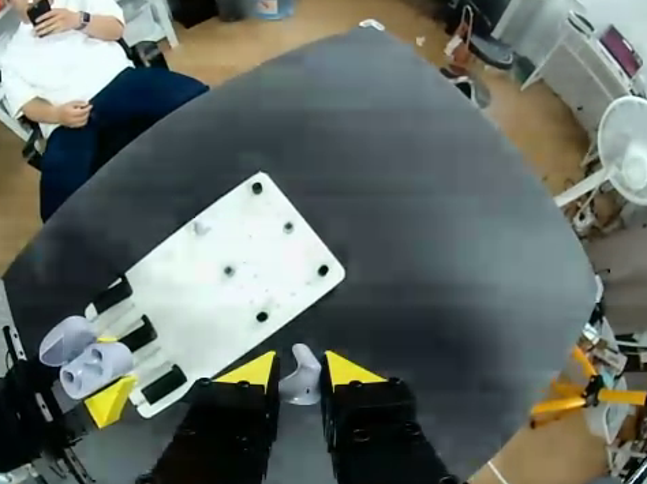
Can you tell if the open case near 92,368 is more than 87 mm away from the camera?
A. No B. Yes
B
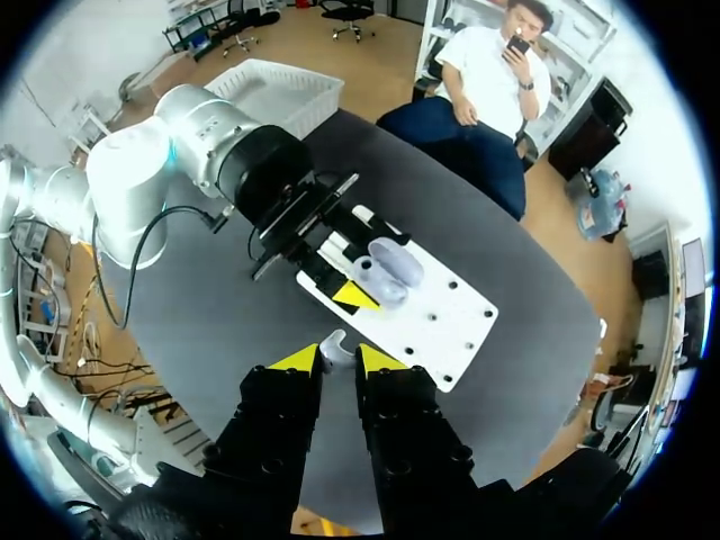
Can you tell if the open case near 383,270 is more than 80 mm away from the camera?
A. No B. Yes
B
